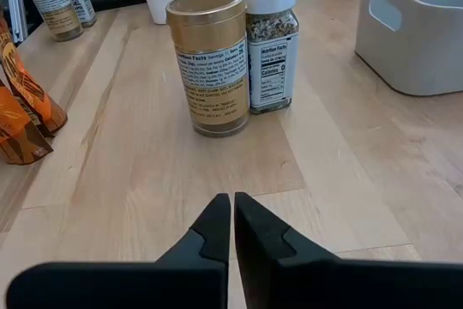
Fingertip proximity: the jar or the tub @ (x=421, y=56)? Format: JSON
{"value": "jar"}
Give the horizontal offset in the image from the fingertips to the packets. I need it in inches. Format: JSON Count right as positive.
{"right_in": -7.1}
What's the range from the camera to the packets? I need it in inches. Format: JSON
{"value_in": 9.1}
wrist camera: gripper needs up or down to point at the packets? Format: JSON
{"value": "up"}
